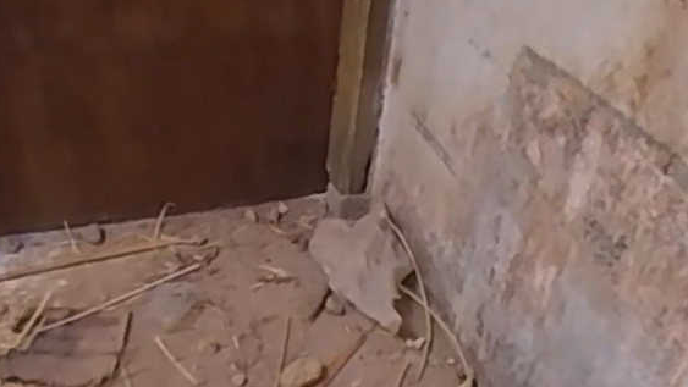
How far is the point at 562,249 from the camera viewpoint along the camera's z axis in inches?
43.08

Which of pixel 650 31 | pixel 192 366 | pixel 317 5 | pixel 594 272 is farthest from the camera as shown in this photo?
pixel 317 5

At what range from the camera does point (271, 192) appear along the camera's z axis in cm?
168.0

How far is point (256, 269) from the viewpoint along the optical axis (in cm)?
152.6

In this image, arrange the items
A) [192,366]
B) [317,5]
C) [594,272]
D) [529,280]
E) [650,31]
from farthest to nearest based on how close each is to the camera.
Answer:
[317,5], [192,366], [529,280], [594,272], [650,31]

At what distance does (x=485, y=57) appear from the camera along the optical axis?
1.217 m

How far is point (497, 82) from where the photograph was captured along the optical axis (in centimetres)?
118.8

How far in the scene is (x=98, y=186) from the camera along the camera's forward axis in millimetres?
1539

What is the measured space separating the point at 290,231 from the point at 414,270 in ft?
0.869

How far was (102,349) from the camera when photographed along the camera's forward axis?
1330 mm

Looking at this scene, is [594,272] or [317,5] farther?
[317,5]

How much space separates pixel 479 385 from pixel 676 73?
0.643 metres

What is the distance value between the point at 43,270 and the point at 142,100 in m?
0.354

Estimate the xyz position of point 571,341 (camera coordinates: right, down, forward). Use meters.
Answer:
(0.309, 0.201, 1.104)

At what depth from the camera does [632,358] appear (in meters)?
0.991

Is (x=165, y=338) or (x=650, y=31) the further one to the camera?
(x=165, y=338)

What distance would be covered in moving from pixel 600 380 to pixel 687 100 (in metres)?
0.391

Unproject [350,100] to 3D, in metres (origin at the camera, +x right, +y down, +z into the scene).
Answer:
(0.012, -0.187, 1.629)

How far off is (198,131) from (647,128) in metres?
0.881

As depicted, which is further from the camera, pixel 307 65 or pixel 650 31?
pixel 307 65

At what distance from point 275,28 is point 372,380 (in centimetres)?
65.6

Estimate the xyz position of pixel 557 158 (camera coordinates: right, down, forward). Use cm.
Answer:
(28.6, -4.7, 108.7)

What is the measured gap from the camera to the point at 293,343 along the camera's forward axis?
54.13 inches
